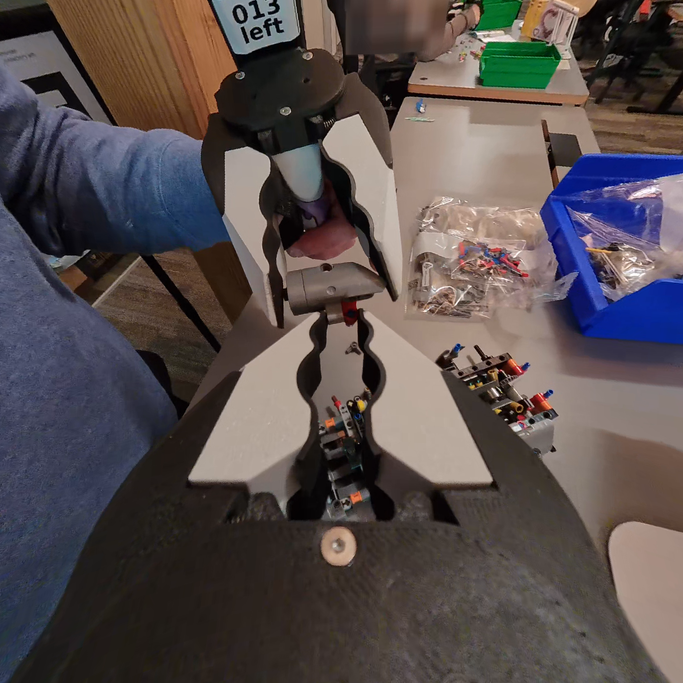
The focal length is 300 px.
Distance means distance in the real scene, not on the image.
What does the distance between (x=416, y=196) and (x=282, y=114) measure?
40.0 cm

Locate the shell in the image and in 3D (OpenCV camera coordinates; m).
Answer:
[333,282], at (-0.004, -0.027, 0.136)

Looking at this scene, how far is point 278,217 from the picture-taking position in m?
0.19

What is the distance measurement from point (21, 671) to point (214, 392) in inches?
2.15

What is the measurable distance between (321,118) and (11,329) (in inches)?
9.30

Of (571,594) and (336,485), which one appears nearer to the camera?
(571,594)

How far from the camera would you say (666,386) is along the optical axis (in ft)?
1.00

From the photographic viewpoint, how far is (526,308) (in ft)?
1.20

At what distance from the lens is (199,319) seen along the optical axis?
1000mm

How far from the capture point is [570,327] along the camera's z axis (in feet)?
1.14

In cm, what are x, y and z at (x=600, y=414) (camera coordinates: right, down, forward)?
(25.4, 7.1, 29.1)

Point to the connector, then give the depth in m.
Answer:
(342, 312), 0.141 m

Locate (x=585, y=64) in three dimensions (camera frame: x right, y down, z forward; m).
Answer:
(2.894, -3.298, 3.515)

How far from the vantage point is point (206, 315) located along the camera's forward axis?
1628mm

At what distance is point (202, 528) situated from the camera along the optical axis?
55 mm

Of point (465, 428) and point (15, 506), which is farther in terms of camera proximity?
point (15, 506)

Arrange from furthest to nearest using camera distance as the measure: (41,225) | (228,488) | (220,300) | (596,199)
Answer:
1. (220,300)
2. (596,199)
3. (41,225)
4. (228,488)

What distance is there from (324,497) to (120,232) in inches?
13.07

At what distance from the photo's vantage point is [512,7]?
1744 millimetres

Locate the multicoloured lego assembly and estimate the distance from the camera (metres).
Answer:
(501, 393), 0.267 metres

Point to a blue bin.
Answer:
(619, 294)
